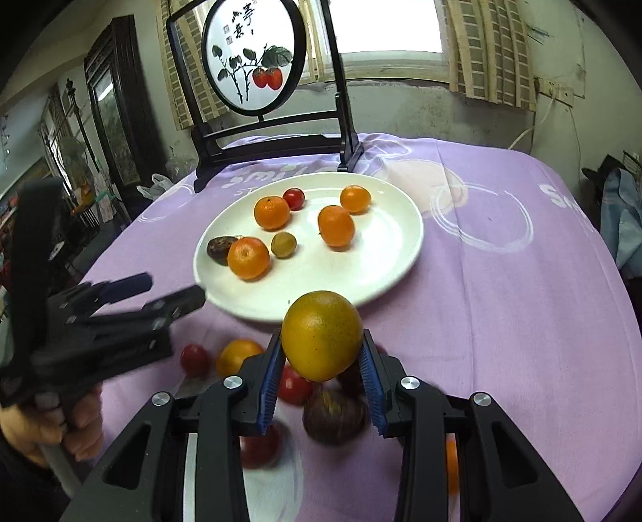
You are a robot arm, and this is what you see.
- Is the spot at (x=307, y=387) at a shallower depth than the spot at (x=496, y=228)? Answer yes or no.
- yes
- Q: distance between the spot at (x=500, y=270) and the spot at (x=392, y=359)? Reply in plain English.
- They're about 0.193 m apart.
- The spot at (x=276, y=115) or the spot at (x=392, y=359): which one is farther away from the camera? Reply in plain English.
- Farther: the spot at (x=276, y=115)
